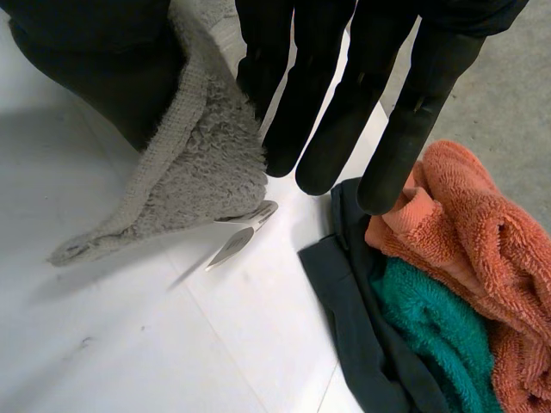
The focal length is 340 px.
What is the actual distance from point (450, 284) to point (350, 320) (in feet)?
0.24

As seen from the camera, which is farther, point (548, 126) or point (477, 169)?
point (548, 126)

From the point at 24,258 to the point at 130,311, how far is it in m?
0.05

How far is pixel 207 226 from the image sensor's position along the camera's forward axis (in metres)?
0.20

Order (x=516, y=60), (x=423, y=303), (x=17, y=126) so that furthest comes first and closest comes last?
(x=516, y=60) > (x=423, y=303) > (x=17, y=126)

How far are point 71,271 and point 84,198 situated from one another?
0.107 ft

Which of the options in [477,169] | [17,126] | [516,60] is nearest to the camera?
[17,126]

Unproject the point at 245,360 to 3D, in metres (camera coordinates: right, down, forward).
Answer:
(-0.015, 0.088, 0.190)

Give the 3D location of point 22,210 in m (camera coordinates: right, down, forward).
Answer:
(-0.096, 0.003, 0.129)

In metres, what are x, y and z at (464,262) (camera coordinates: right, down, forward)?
(0.118, 0.036, 0.207)

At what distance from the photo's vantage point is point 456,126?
0.57m

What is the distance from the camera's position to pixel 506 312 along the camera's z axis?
0.20m

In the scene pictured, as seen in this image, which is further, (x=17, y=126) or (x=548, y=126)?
(x=548, y=126)

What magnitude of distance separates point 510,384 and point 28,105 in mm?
318

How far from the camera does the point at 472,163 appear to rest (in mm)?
298

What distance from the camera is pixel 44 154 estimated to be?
141 millimetres

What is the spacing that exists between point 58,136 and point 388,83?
1.851 ft

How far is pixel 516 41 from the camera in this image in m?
0.49

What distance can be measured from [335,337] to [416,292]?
0.07 metres

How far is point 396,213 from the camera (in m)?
0.22

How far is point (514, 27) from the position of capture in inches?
19.16

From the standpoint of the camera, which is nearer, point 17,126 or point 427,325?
point 17,126

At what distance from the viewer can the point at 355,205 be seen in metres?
0.27
